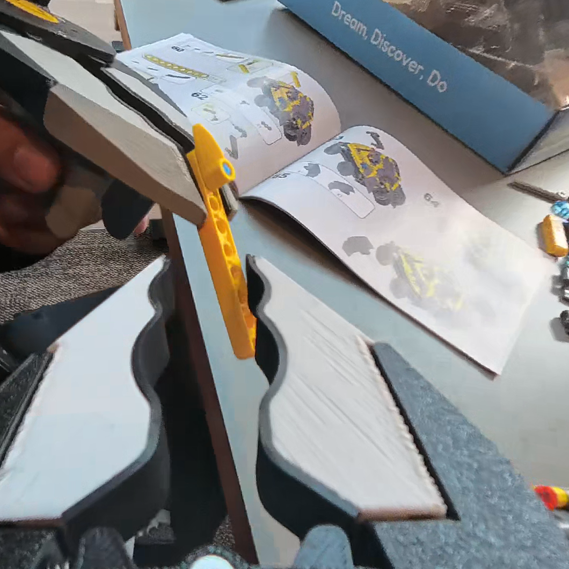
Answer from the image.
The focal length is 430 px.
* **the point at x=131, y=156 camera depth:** 135 mm.
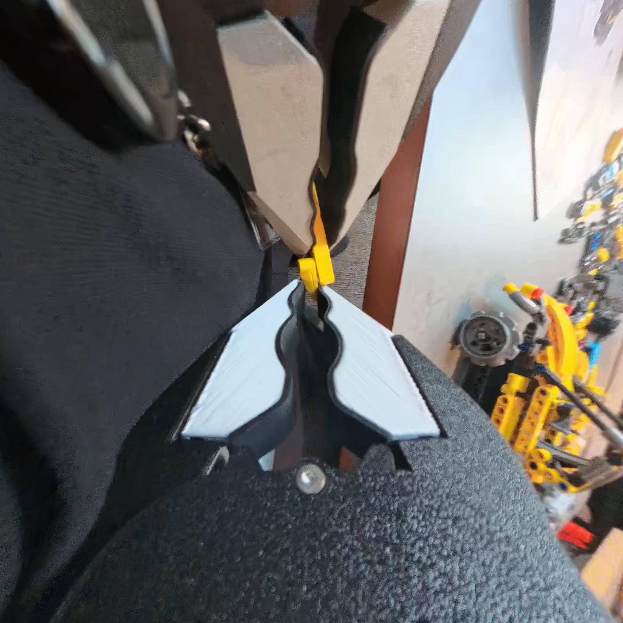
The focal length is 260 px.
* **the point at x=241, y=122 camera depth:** 69 mm.
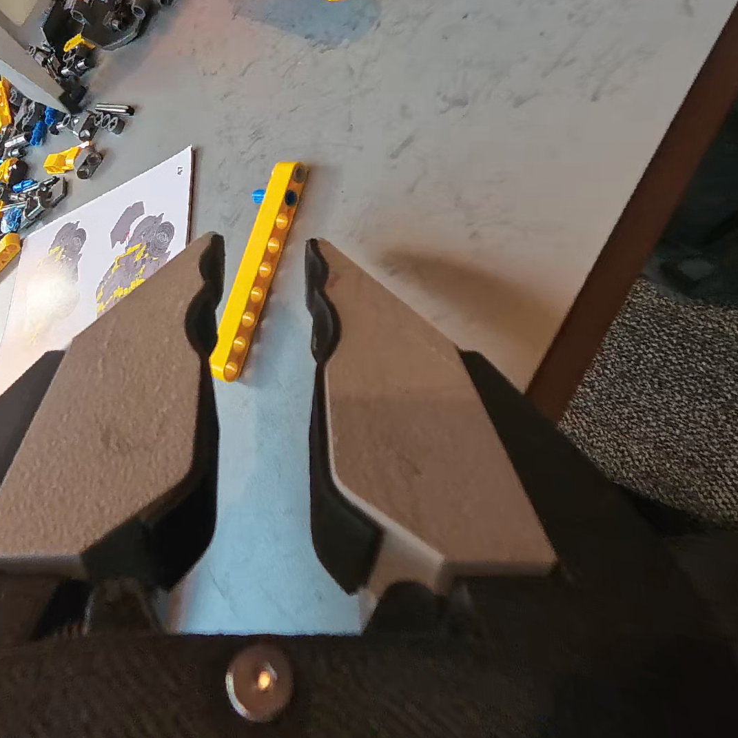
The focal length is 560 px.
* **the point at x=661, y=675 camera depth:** 65 mm.
